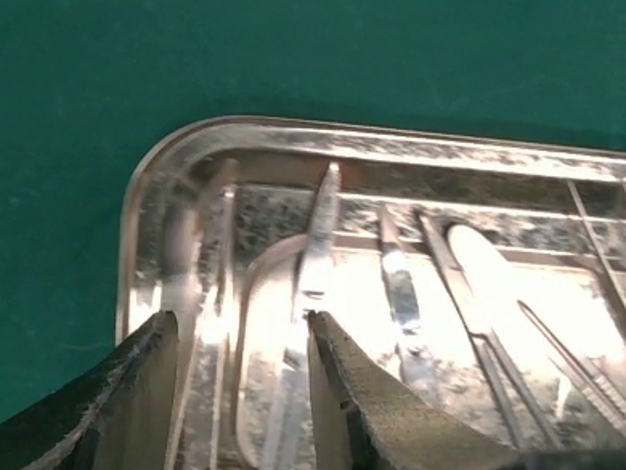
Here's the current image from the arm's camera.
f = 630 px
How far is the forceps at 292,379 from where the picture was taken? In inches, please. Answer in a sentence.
The forceps at 292,379 has a depth from the camera of 8.2 inches.
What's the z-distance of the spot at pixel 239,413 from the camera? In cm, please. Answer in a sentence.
The spot at pixel 239,413 is at a depth of 20.9 centimetres.
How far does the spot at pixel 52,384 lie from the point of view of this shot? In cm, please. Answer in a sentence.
The distance between the lens and the spot at pixel 52,384 is 20.3 centimetres.
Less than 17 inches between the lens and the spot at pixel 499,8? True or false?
True.
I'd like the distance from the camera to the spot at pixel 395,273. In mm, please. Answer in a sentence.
Relative to the camera, the spot at pixel 395,273 sits at a depth of 201 millimetres.
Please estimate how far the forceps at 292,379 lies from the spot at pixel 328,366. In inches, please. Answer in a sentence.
The real-world distance between the forceps at 292,379 and the spot at pixel 328,366 is approximately 4.1 inches.
